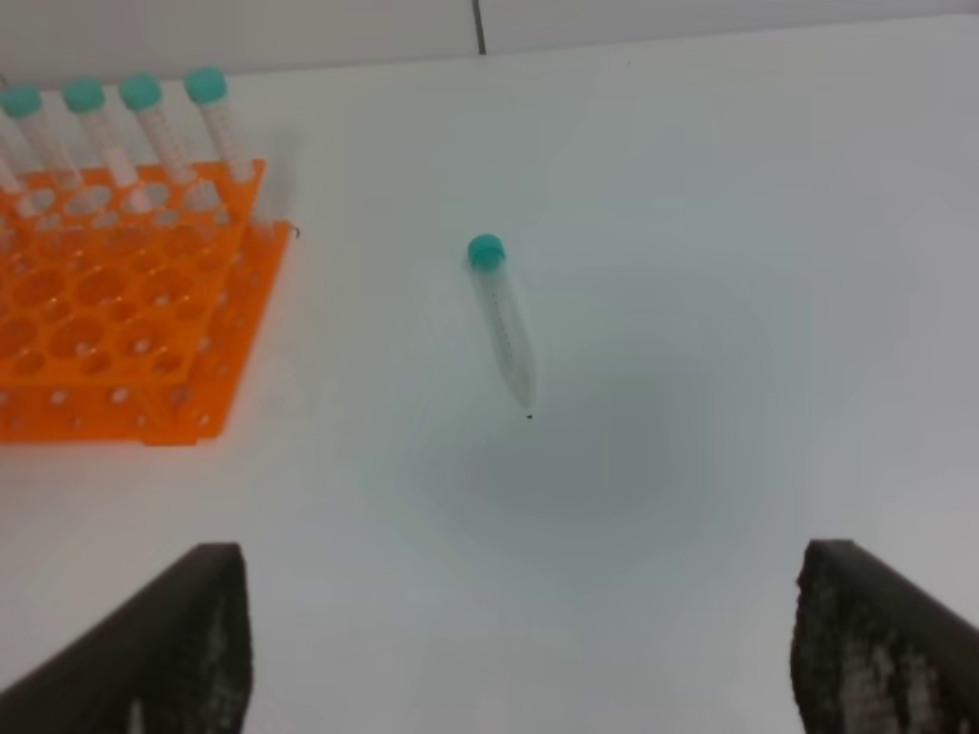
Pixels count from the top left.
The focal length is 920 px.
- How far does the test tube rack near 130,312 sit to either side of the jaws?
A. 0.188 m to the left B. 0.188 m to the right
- A. 0.188 m to the left
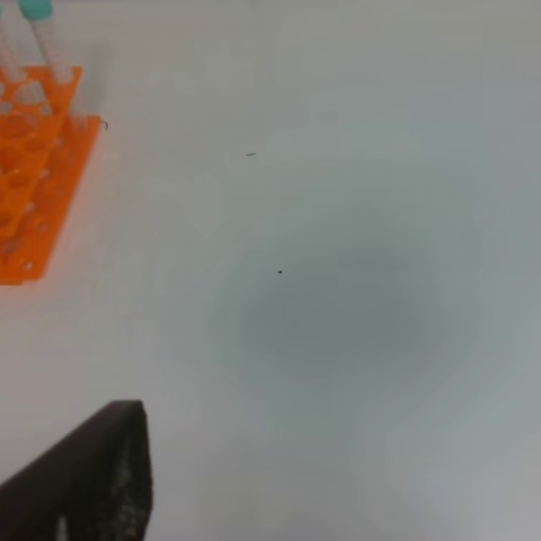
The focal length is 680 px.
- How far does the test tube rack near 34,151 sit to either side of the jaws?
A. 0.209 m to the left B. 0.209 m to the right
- A. 0.209 m to the left
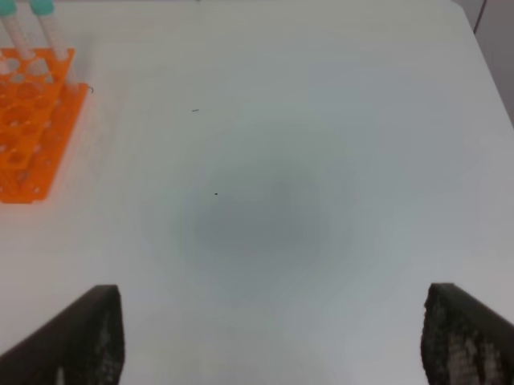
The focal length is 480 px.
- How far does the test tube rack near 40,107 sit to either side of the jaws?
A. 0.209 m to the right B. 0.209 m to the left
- B. 0.209 m to the left
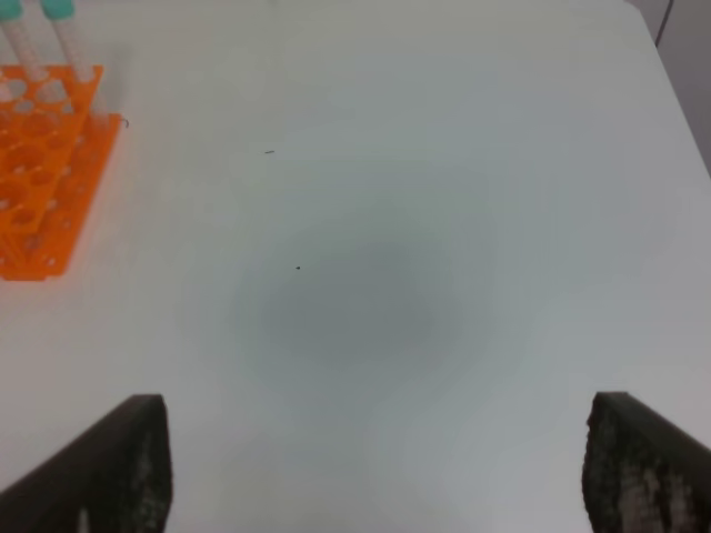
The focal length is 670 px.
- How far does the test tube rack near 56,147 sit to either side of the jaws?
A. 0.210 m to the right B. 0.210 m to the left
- B. 0.210 m to the left
